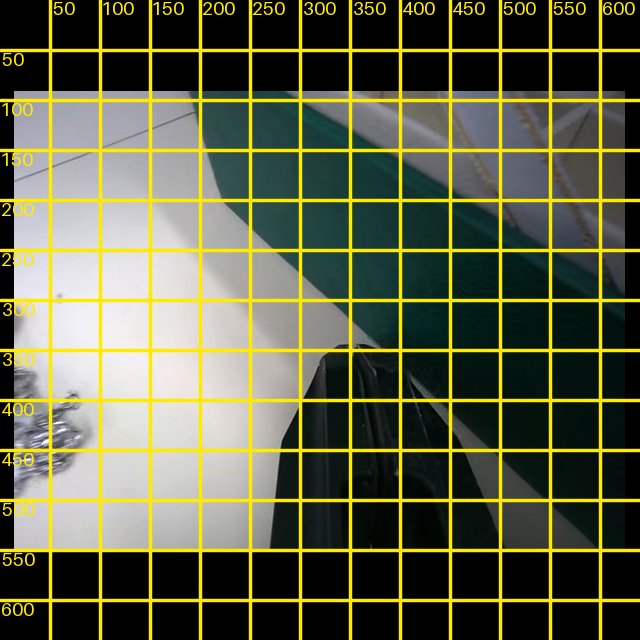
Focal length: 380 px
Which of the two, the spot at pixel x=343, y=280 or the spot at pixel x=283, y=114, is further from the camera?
spot at pixel x=343, y=280

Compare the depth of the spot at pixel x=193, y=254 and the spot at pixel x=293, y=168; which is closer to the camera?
spot at pixel x=293, y=168

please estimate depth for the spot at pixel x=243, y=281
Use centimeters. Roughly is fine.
13

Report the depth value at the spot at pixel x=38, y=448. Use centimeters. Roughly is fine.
10

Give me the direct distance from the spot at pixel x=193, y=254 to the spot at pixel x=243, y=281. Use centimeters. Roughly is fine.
2

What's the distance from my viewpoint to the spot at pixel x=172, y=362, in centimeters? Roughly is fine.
11

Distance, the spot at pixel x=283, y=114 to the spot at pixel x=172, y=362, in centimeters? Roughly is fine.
7

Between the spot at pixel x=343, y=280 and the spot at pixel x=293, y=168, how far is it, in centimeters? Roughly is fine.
3

